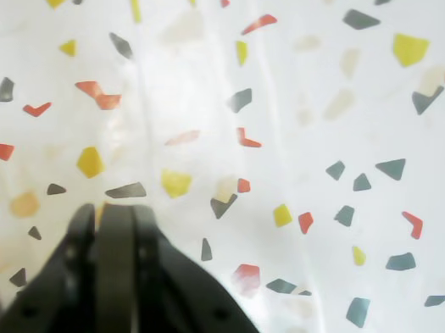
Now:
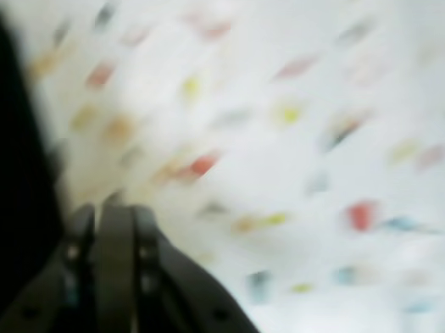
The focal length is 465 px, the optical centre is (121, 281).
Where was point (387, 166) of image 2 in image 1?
[260, 234]
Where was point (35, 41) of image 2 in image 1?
out of view
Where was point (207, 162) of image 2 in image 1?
hidden
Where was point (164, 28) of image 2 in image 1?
[44, 115]
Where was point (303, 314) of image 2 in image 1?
out of view
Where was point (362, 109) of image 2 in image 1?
[232, 183]
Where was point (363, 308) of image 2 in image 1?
out of view
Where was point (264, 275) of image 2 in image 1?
out of view
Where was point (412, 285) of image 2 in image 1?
out of view
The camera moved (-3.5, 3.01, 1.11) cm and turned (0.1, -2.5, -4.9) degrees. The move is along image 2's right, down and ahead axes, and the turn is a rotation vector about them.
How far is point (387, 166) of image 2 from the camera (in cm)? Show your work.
In image 1: (260, 234)
Lens distortion: small
With the camera's turn undone = (260, 234) rotated by (-0.1, 2.5, 4.9) degrees = (286, 247)
Shift in x = 286 - 387 = -101 px
Pixels from centre = 286 - 121 = 165 px
Depth = (focal length * move right - pixels from centre * move ahead) / shift = (465 * (-3.5) - 165 * 1.11) / (-101) = (-1627.5 - 183.15) / (-101) = -1810.65 / (-101) = 17.9 cm
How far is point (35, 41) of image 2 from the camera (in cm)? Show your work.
In image 1: out of view, so can't triangulate
Depth by eye ~ 19.7 cm
